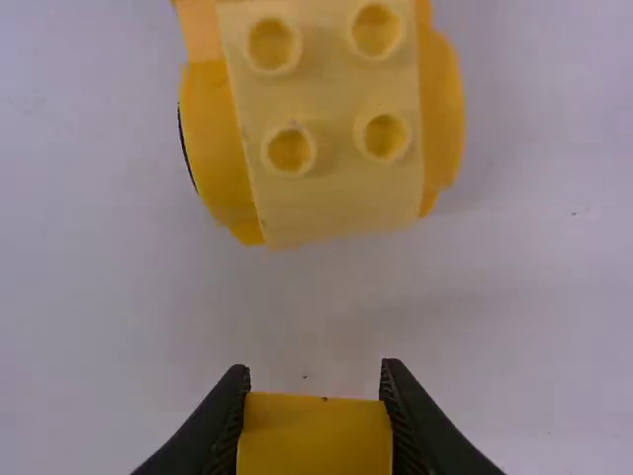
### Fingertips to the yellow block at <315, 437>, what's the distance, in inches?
0.6 inches.

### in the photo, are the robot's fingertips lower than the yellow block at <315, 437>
No.

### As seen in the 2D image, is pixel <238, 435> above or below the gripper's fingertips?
Below.

